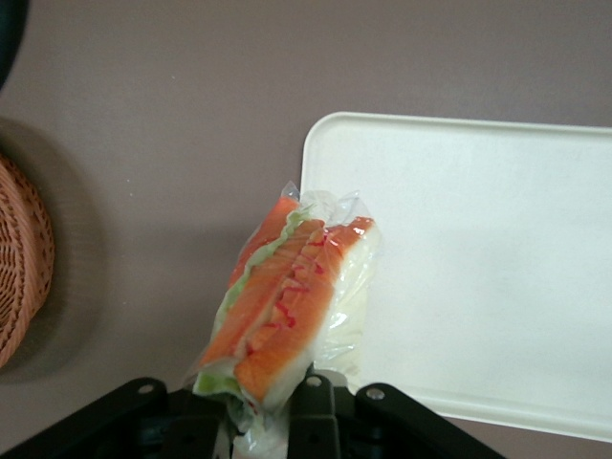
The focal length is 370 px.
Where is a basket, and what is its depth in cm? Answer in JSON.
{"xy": [26, 234], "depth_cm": 32.7}
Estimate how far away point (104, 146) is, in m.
0.367
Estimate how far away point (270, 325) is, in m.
0.116
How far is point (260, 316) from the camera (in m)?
0.118
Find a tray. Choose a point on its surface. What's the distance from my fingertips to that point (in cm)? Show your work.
Where the fingertips would meet: at (281, 353), depth ≈ 16.3 cm
Tray: at (490, 325), depth ≈ 33.4 cm
Ahead = object depth - fingertip depth = 33.4 - 16.3 = 17.1 cm
Right of the fingertips ≈ 17.7 cm
Down from the fingertips ≈ 3.0 cm
Total distance = √(ahead² + right² + down²) = √(17.1² + 17.7² + 3.0²) = 24.8 cm
